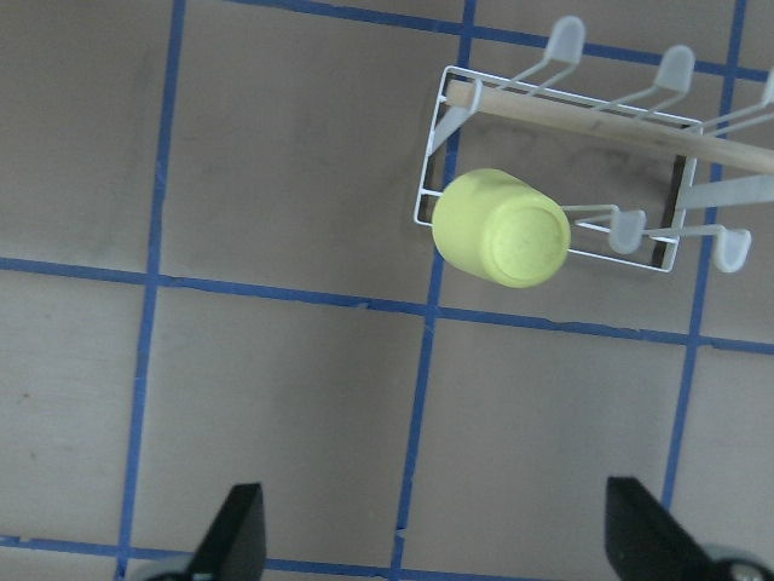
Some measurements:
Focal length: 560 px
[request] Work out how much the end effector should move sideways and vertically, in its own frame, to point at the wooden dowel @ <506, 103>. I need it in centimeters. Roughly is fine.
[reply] 5 cm to the right and 15 cm up
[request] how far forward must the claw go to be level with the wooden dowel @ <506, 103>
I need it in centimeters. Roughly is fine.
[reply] about 16 cm
